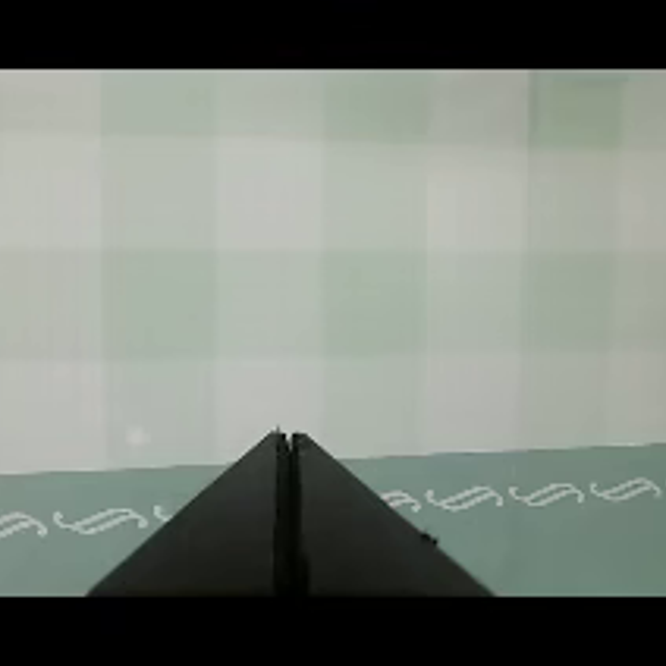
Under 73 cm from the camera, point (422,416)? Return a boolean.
True
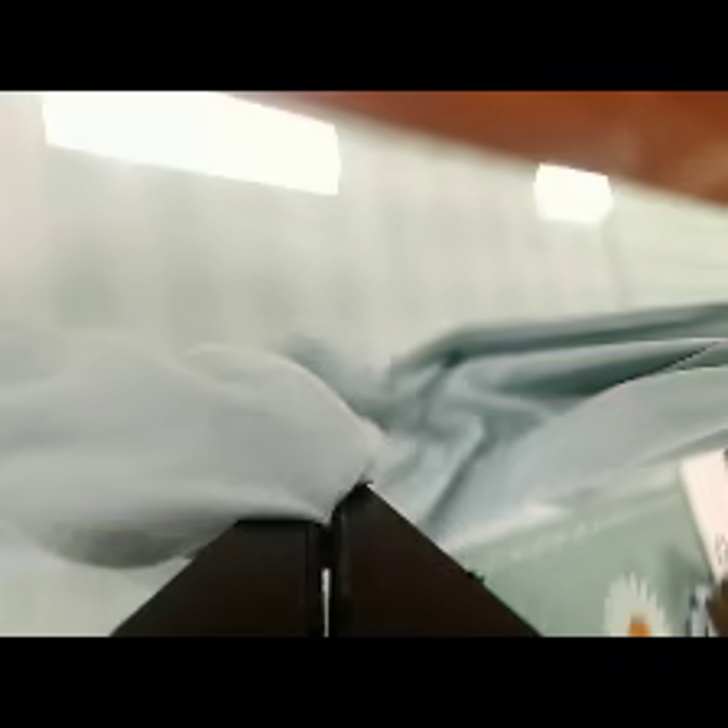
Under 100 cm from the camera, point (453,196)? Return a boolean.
True
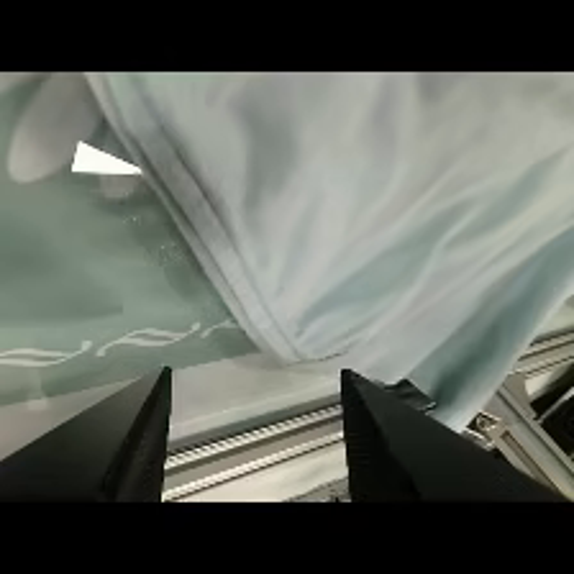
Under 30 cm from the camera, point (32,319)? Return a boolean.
True
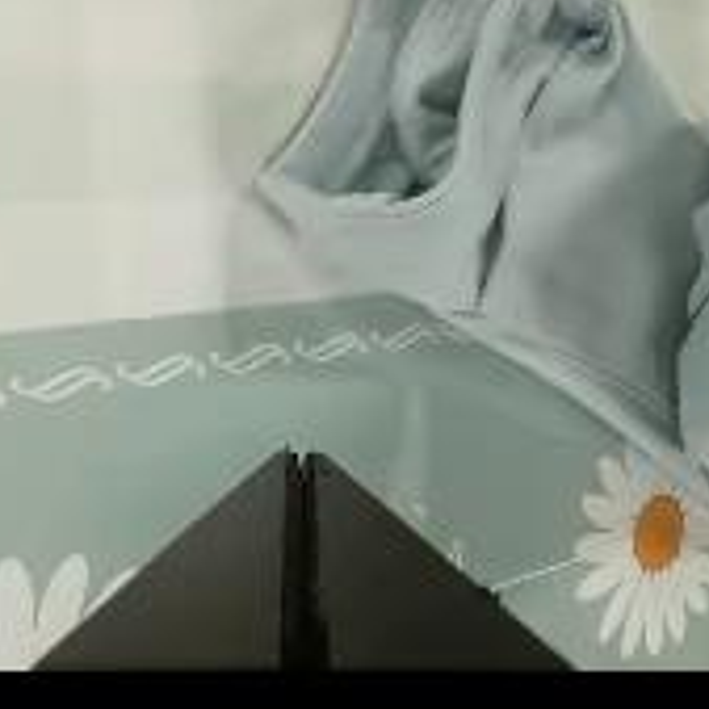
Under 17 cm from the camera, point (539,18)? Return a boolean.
False
